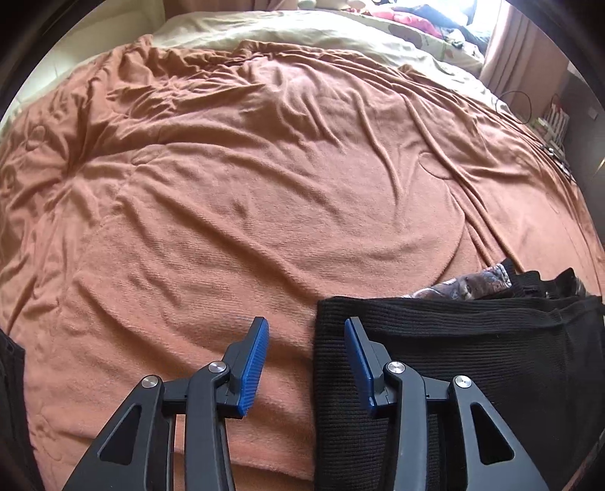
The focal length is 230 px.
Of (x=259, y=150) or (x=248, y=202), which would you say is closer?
(x=248, y=202)

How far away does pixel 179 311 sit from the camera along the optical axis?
141mm

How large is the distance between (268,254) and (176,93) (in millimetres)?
374

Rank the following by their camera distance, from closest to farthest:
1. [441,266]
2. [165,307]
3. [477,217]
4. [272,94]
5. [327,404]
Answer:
1. [327,404]
2. [165,307]
3. [441,266]
4. [477,217]
5. [272,94]

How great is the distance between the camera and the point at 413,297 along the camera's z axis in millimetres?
150

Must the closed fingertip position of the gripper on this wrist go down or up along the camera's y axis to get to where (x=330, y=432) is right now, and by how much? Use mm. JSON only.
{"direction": "down", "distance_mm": 57}

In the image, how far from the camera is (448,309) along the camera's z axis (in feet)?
0.452

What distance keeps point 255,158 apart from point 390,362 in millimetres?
224

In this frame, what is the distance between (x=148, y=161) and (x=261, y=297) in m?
0.243

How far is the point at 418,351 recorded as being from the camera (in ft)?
0.415

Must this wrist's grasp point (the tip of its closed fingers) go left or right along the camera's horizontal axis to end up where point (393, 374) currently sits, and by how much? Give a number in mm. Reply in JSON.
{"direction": "right", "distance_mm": 31}

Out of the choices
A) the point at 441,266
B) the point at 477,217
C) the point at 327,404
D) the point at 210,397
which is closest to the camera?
the point at 210,397

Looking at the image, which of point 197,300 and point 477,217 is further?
point 477,217

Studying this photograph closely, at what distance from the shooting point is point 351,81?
0.317 m

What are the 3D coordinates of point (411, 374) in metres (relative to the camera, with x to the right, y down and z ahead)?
(0.038, 0.040, 0.070)

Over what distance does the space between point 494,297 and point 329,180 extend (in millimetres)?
190

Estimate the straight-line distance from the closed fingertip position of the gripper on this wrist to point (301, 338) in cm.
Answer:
1.2

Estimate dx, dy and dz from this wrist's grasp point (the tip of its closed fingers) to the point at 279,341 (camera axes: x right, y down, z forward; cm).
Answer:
(-1.5, 1.3, 0.3)

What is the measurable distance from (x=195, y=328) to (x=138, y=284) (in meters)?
0.066

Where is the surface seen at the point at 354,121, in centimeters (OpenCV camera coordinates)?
(6.8, -18.8, 26.9)

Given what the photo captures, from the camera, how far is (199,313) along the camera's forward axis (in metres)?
0.140

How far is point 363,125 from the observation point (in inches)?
10.50

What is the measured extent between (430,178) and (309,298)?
211 millimetres

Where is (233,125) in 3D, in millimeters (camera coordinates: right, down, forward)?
(-89, -173, 251)

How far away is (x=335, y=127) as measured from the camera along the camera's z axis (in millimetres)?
261

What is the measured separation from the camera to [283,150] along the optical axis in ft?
0.788

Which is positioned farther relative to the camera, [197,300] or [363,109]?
[363,109]
